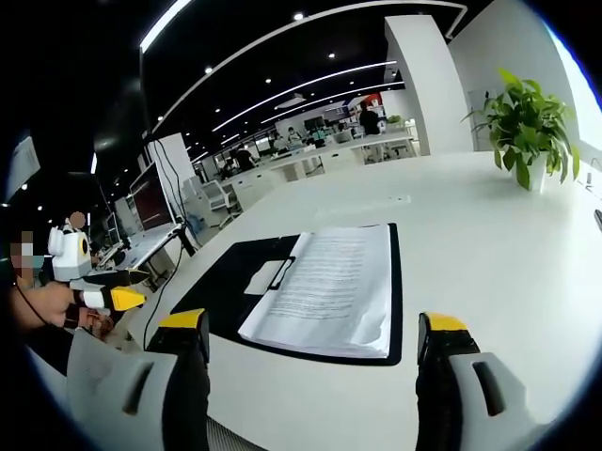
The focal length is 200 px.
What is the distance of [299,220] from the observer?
62.1 cm

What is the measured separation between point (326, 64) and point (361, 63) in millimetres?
894

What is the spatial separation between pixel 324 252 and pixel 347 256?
0.053 m

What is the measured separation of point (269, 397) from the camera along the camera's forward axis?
167 millimetres

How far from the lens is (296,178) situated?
346.8 centimetres

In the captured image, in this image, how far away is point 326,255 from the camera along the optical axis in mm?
384

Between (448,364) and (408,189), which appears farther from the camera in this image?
(408,189)

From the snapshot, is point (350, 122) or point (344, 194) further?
point (350, 122)

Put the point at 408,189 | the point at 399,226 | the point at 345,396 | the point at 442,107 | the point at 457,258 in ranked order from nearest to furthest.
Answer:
the point at 345,396 → the point at 457,258 → the point at 399,226 → the point at 408,189 → the point at 442,107

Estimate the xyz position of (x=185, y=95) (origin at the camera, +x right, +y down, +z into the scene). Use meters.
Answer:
(-2.149, -2.348, 2.356)

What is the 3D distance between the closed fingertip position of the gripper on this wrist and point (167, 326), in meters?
0.103

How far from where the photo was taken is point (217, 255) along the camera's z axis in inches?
23.06

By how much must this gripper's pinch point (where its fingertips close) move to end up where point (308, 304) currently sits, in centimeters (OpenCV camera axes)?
(-0.4, 4.9, 15.5)

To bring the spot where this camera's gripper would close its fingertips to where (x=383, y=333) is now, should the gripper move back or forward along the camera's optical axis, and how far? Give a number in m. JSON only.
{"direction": "forward", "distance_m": 0.068}

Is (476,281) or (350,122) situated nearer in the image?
(476,281)

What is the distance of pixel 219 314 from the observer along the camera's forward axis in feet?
1.080

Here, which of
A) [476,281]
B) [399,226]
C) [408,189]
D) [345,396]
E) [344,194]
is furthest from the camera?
[344,194]

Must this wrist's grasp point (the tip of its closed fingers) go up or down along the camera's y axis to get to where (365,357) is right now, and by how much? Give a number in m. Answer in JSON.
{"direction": "down", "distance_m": 0.085}

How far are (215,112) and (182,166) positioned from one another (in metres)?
1.594

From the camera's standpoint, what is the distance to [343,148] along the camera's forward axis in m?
2.274

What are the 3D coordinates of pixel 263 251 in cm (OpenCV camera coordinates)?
(-11.9, 5.6, 50.9)

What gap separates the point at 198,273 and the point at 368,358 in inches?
20.07

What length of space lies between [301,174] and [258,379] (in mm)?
3576

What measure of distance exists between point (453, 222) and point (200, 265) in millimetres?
701

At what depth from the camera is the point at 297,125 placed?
5.416 m

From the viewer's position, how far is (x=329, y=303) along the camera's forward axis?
0.885 feet

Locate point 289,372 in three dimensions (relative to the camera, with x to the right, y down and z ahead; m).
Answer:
(-0.024, 0.175, 0.197)
